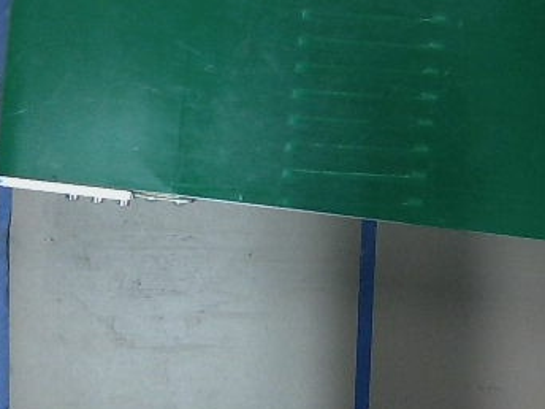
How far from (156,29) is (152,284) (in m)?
0.173

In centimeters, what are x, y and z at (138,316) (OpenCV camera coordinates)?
(-8.9, 7.4, 50.0)

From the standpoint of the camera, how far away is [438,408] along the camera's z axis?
1.639 ft

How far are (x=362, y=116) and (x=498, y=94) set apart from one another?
0.263 ft

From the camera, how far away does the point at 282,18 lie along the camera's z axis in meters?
0.412

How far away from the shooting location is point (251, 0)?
412 mm

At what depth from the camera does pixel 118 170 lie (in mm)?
420

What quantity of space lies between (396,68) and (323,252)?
0.458ft

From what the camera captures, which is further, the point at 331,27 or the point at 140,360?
the point at 140,360

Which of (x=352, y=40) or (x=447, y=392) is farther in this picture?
(x=447, y=392)

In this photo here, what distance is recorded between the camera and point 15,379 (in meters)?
0.507

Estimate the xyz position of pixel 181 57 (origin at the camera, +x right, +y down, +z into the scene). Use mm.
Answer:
(-51, -83, 415)

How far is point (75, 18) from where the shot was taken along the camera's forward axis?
1.358ft

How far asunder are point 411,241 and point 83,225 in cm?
21.8

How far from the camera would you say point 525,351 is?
494 millimetres

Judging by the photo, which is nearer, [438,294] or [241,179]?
[241,179]

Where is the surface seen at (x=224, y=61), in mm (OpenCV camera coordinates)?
(-27, -81, 415)

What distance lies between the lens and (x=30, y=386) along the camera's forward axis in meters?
0.507

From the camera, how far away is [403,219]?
0.419 m

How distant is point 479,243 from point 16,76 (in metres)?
0.306

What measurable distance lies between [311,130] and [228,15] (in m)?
0.080
